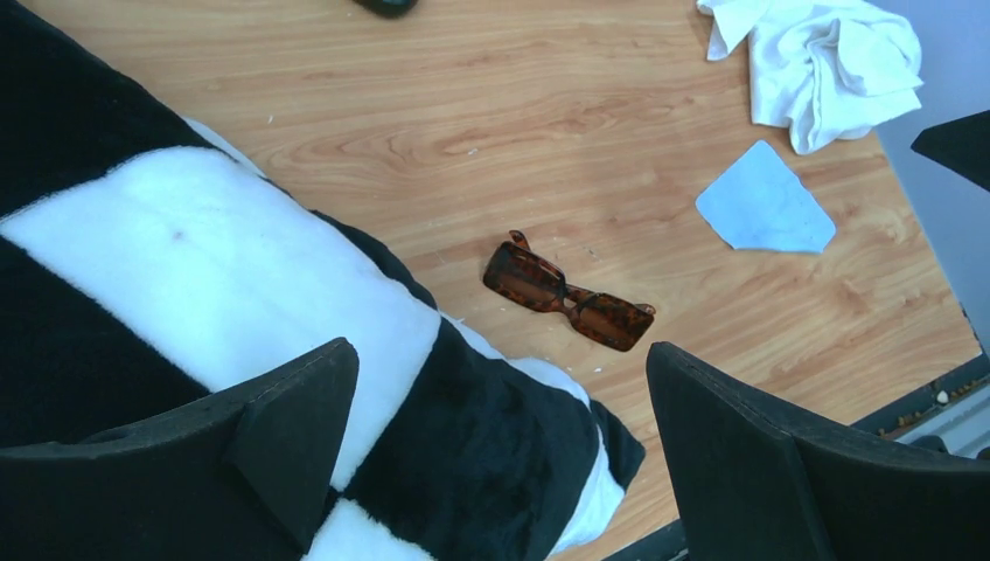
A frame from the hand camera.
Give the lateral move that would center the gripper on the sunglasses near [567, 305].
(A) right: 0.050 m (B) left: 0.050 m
(A) right: 0.050 m
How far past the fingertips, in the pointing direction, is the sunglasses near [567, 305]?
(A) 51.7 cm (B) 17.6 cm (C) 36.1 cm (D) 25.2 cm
(B) 17.6 cm
